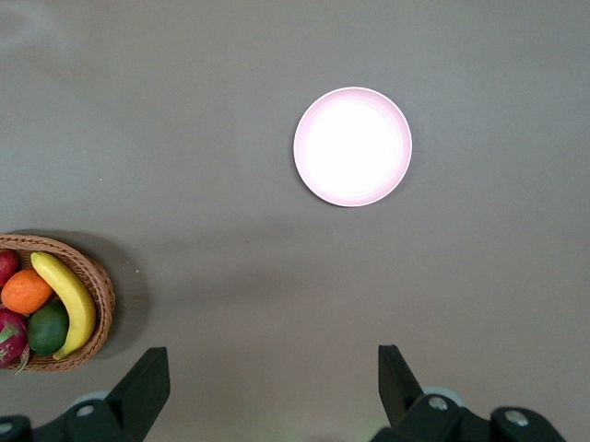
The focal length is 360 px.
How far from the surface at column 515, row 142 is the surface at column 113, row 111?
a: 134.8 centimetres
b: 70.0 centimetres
b: 70.0 centimetres

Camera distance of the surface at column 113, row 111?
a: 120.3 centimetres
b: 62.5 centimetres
b: 62.5 centimetres

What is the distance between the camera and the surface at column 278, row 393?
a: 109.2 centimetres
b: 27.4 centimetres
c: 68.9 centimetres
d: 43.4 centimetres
c: 68.9 centimetres

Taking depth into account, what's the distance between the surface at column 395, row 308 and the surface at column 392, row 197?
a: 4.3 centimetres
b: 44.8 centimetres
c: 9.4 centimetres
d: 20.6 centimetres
d: 20.6 centimetres

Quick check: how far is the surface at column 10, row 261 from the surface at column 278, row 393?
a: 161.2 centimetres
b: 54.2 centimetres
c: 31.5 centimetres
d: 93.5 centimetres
b: 54.2 centimetres

